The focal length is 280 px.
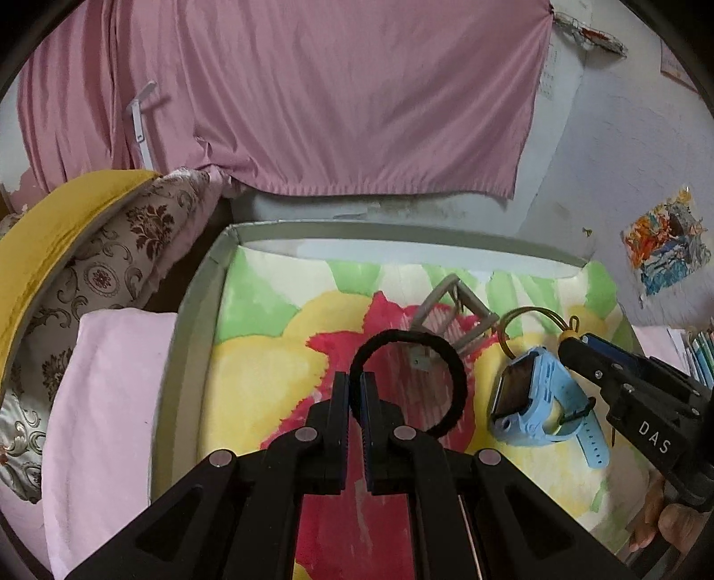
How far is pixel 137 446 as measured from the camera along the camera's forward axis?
0.10m

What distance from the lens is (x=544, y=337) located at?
18.1cm

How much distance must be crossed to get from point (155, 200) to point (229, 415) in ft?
2.12

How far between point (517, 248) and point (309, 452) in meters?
0.23

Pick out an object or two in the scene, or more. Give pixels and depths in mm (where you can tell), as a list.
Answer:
- pink curtain (313, 89): 712 mm
- yellow pillow (54, 223)
- black hair tie (462, 388)
- grey-rimmed tray-like table (197, 304): 135 mm
- floral cushion (103, 277)
- light blue watch (531, 402): 106 mm

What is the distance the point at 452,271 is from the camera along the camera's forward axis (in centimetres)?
21.0

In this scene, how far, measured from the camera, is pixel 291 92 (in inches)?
28.04

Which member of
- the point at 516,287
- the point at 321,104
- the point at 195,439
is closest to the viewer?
the point at 195,439

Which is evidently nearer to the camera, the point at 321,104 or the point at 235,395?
the point at 235,395

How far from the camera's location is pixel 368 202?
3.581 feet

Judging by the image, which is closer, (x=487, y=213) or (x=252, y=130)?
(x=252, y=130)

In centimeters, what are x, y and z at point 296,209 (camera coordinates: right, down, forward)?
(-24.5, -43.6, 110.6)

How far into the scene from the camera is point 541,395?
10.5 centimetres

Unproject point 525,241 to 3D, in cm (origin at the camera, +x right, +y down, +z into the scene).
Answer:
(15.7, -6.4, 20.9)

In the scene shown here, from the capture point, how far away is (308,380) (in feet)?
0.47

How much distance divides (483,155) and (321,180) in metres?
0.67

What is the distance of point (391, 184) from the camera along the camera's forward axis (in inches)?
39.62

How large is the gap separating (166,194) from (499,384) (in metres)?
0.77
